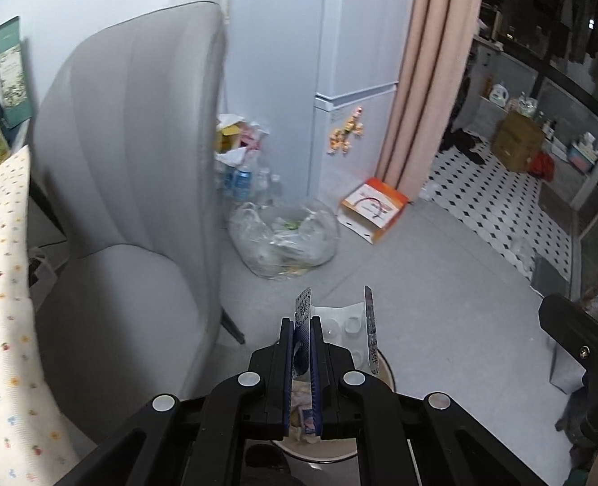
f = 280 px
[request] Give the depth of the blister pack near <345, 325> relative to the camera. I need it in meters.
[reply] About 0.138 meters
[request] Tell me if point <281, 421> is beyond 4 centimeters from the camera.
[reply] Yes
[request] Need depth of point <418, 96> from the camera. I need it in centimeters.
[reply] About 89.7 centimeters
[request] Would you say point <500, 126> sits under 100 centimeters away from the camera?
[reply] No
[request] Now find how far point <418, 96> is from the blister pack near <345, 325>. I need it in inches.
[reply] About 42.2 inches
